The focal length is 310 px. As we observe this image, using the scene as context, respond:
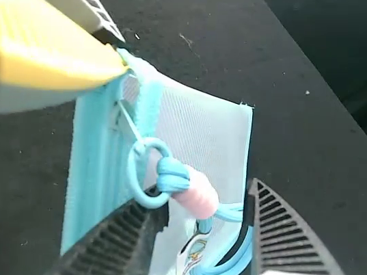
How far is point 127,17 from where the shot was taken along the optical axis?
0.376 metres

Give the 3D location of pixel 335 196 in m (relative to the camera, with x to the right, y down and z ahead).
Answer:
(0.170, 0.066, 0.344)

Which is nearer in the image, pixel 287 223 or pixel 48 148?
pixel 287 223

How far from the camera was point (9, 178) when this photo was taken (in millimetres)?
248

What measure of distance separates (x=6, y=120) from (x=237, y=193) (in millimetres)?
218

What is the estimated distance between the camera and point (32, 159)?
10.26 inches

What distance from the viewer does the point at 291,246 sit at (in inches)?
3.45

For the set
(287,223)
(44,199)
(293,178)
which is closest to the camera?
(287,223)

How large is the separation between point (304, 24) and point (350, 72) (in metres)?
0.144

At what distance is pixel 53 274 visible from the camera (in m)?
0.077

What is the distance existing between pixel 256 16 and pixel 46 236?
0.399m

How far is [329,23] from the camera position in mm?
638

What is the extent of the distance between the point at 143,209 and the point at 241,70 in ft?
1.044

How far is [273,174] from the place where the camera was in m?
0.332

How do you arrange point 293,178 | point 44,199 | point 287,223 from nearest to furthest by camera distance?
point 287,223, point 44,199, point 293,178

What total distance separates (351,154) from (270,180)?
0.133 meters

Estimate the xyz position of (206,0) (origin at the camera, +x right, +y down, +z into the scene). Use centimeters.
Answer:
(3.3, -19.3, 44.2)

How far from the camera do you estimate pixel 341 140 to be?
391 millimetres

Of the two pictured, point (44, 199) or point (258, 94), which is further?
point (258, 94)

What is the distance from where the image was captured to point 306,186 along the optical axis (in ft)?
1.108

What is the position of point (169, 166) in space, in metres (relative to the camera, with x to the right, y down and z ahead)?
(-0.006, 0.012, 0.128)

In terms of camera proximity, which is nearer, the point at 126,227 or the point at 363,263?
the point at 126,227

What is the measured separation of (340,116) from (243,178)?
191 mm
